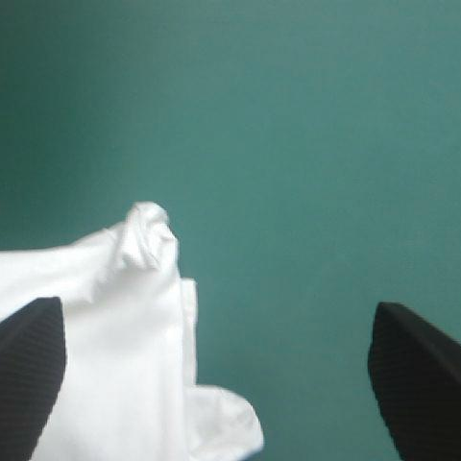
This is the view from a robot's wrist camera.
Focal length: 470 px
Query: How far am I from the cloth at (132, 403), measured at the fingertips, in m?
Result: Close to 0.160 metres.
